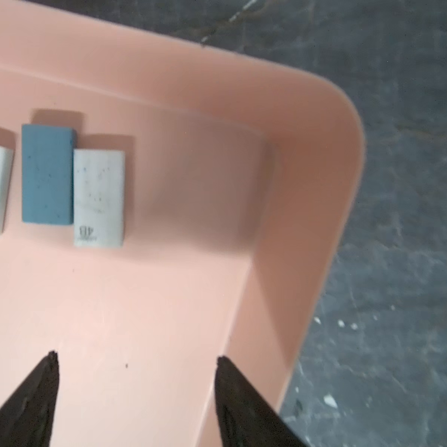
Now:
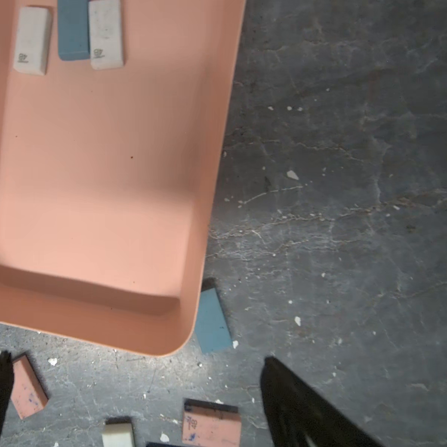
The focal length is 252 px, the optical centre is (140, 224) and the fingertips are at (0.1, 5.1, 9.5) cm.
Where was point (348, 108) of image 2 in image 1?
[413, 334]
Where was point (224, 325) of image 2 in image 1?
out of view
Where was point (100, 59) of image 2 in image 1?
[89, 241]
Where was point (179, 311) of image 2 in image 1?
out of view
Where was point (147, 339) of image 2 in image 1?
out of view
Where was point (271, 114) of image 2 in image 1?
[316, 327]
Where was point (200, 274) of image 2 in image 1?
out of view
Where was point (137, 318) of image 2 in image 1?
out of view
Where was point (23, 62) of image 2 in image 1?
out of view
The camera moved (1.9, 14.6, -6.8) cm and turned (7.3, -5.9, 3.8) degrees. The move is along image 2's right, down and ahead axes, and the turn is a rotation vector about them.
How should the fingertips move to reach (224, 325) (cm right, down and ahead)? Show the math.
Match in image 1: out of view, so can't triangulate
Depth by eye ~ 19.6 cm
Right of the camera ~ 6.6 cm
Down from the camera ~ 7.3 cm
Offset = (right, down, depth) - fingertips = (6.6, 7.3, 19.6) - (0.1, 5.1, 9.5) = (6.5, 2.2, 10.1) cm
Between the fingers? no
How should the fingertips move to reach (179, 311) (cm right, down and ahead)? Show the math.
Match in image 1: out of view, so can't triangulate
Depth by eye ~ 20.3 cm
Right of the camera ~ 3.2 cm
Down from the camera ~ 6.5 cm
Offset = (right, down, depth) - fingertips = (3.2, 6.5, 20.3) - (0.1, 5.1, 9.5) = (3.1, 1.4, 10.8) cm
Between the fingers? no
